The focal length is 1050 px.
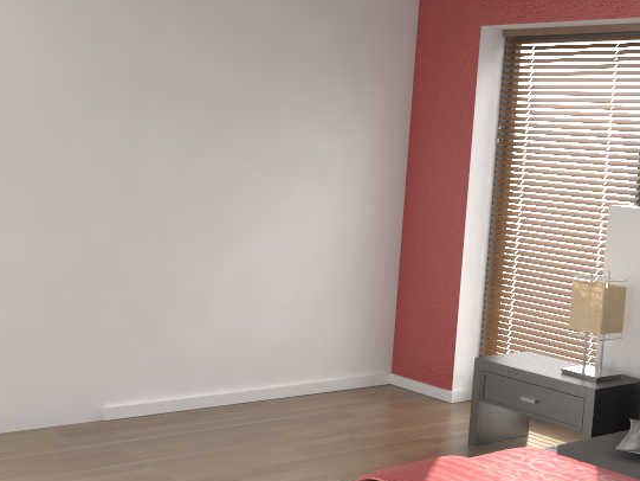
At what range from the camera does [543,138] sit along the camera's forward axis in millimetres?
5630

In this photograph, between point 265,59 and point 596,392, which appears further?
point 265,59

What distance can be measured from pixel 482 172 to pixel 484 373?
4.39 feet

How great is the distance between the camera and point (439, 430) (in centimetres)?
529

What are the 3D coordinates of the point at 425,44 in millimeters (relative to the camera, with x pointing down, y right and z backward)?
(-1136, 612, -6055)

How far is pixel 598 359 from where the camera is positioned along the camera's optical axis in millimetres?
5031

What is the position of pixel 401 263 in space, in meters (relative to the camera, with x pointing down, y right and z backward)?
(0.14, 0.49, -6.22)

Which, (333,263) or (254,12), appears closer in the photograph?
(254,12)

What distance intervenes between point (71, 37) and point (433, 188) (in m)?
2.26

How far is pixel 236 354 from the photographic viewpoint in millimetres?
5540

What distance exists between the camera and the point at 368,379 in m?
6.15

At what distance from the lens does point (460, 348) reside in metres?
5.91

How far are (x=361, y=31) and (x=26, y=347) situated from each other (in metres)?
2.50

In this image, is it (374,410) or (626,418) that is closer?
(626,418)

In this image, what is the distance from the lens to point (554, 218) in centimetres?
557

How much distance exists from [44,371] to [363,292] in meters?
1.97

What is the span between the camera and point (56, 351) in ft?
16.0

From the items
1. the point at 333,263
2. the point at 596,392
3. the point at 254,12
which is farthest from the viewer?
the point at 333,263

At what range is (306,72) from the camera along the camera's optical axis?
563 centimetres

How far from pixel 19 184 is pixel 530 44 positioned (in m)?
2.84

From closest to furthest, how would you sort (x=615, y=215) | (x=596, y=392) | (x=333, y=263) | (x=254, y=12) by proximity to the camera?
(x=596, y=392), (x=615, y=215), (x=254, y=12), (x=333, y=263)

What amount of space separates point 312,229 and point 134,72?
137 centimetres

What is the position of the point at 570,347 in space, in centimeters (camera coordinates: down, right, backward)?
(56, 132, -550)
